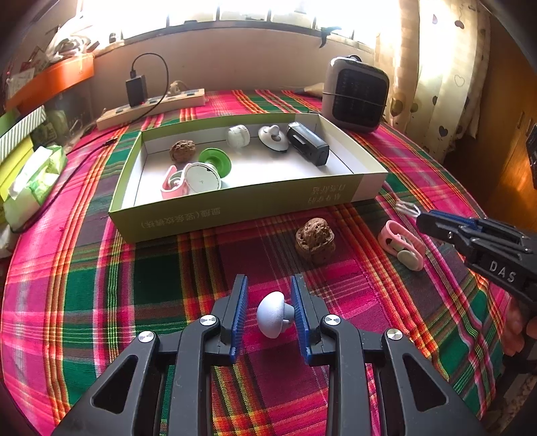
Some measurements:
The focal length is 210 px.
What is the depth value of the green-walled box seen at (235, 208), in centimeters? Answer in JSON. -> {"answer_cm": 14.7}
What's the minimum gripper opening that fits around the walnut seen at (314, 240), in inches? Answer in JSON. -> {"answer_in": 1.1}
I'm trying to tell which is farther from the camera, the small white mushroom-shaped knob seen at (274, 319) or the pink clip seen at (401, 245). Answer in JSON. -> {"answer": "pink clip"}
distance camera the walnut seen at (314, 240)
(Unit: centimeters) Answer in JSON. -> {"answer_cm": 12.7}
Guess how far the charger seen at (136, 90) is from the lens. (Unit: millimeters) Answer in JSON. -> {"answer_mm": 295}
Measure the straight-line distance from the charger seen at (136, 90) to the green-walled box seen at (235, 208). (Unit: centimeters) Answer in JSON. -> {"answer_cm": 40.2}
